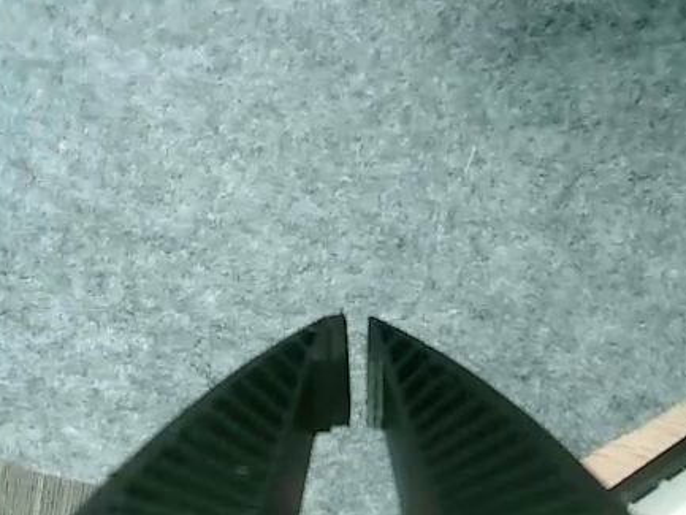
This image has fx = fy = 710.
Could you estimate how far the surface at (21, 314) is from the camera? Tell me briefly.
Somewhere near 0.239 m.
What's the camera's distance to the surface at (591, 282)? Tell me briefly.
0.212 m from the camera.
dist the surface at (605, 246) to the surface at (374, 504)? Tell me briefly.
~0.121 m
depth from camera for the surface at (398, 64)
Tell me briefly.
Somewhere near 0.194 m.
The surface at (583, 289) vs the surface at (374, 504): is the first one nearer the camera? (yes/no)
yes
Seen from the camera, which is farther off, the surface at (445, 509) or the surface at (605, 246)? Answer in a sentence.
My answer is the surface at (605, 246).
